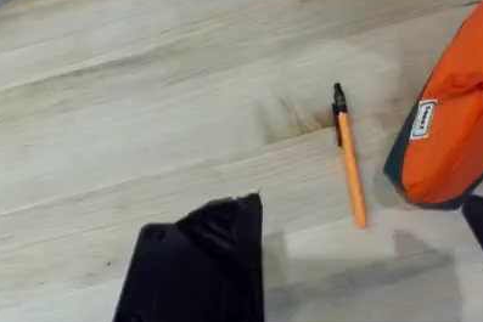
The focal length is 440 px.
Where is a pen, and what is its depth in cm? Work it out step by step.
Location: (338, 97)
Endpoints: (335, 84), (361, 228)
Size in pixels = sqrt((361 - 335)^2 + (228 - 84)^2) = 146 px
Physical size ≈ 14.4 cm
Distance = focal length * physical size / size in pixels = 440 * 14.4 / 146 = 43.4 cm
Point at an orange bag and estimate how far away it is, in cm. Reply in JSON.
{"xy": [479, 103], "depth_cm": 33.8}
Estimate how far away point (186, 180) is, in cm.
43.8
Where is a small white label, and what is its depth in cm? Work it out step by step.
Location: (420, 131)
Endpoints: (418, 138), (427, 100)
Size in pixels = sqrt((427 - 418)^2 + (138 - 100)^2) = 39 px
Physical size ≈ 3.6 cm
Distance = focal length * physical size / size in pixels = 440 * 3.6 / 39 = 40.6 cm
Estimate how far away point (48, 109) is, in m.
0.469
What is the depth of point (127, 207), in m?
0.436
